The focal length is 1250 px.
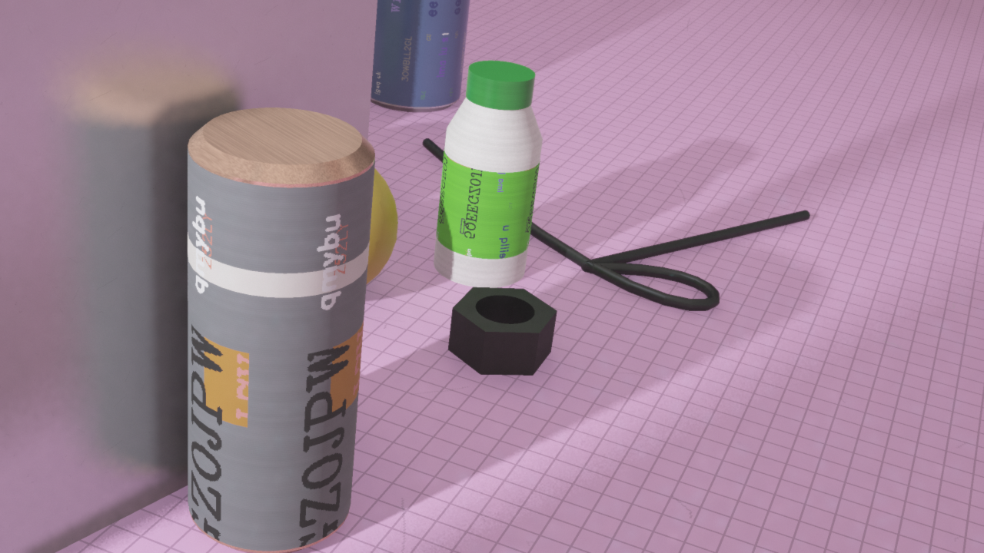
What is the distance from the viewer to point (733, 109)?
85.8 cm

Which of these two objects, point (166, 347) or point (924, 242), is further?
point (924, 242)

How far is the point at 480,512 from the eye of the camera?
0.427 meters

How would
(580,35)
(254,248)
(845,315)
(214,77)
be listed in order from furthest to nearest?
(580,35) → (845,315) → (214,77) → (254,248)

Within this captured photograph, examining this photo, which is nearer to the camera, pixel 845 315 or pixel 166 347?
pixel 166 347

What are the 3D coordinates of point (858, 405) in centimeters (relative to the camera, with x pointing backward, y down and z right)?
(-52.0, 5.4, 15.3)

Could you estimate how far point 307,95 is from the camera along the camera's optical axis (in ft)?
1.311

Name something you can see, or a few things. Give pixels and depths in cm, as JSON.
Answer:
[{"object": "can", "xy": [275, 324], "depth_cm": 35.4}]

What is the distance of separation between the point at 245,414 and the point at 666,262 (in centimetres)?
30.7

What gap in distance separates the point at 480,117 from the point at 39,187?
0.249 meters

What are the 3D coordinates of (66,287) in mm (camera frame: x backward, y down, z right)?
(-352, 3, -120)

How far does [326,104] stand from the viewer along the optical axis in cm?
40.8

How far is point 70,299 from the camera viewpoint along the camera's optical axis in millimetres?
355

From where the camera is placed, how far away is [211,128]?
1.161 feet

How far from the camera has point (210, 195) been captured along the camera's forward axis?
34.2cm

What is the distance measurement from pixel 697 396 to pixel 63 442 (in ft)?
0.834

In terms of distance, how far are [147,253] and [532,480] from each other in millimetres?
161

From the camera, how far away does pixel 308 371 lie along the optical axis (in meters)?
0.364
